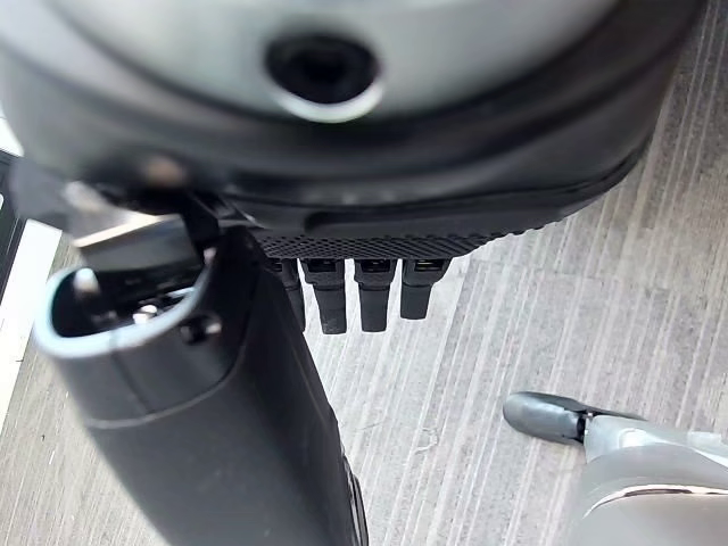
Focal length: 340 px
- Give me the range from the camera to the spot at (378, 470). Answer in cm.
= 64.8
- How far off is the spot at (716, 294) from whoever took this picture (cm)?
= 44.6
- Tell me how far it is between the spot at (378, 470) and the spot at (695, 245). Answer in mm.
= 612
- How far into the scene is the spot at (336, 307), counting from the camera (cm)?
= 15.5
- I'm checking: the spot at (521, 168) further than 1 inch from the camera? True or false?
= True
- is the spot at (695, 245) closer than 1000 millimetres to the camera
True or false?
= True
